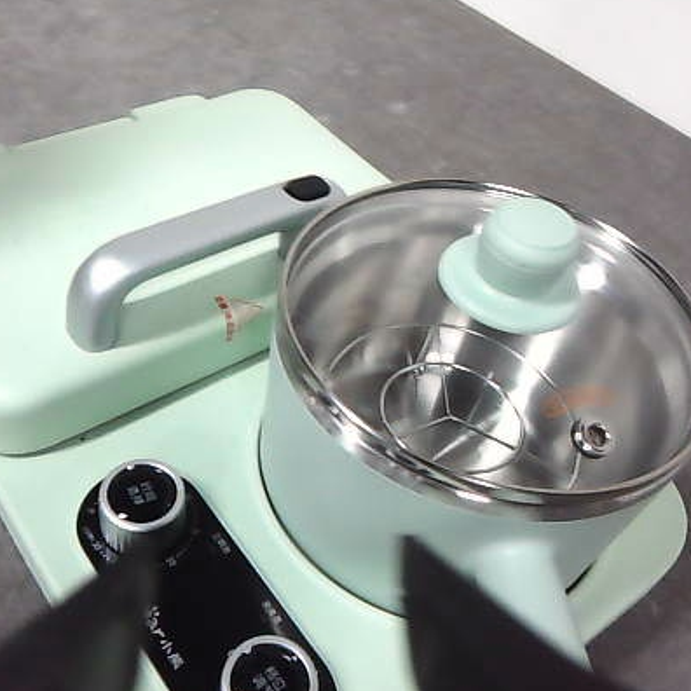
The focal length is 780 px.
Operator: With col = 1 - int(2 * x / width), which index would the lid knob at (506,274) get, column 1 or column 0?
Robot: Column 0
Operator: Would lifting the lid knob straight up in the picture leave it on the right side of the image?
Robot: Yes
